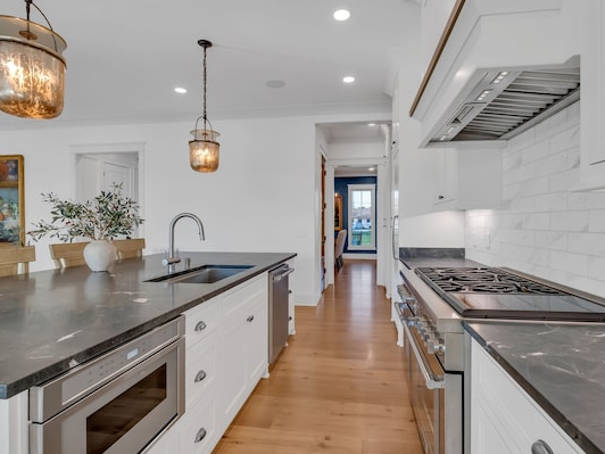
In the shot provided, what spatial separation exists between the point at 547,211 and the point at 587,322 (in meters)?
0.76

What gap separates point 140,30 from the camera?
2.85m

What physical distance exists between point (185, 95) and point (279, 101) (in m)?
1.19

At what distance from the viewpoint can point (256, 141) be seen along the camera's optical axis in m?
4.98

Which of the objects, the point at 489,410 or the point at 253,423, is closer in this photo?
the point at 489,410

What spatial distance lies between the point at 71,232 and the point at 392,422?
2.33 metres

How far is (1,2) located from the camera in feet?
8.17

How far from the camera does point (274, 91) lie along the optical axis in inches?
162

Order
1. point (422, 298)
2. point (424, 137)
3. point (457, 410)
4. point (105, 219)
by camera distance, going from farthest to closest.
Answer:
point (105, 219) → point (424, 137) → point (422, 298) → point (457, 410)

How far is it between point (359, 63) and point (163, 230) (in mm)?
3777

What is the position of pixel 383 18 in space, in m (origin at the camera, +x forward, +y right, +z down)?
(2.60, 0.65, -1.66)

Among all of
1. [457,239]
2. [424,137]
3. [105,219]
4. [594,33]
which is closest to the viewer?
[594,33]

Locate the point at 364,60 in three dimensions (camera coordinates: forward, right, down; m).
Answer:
(3.28, 0.62, -1.66)

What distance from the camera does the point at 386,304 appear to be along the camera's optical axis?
15.5 ft

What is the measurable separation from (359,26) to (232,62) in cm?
135

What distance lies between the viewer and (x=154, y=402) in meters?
1.20

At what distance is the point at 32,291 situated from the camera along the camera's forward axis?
5.26ft

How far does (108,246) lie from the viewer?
2184mm

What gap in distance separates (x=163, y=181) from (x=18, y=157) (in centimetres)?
267

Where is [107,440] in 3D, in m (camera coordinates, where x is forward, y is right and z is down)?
(0.99, -0.56, 0.62)

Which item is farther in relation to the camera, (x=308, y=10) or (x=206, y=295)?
(x=308, y=10)

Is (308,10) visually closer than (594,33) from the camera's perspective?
No

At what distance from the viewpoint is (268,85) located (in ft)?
12.9
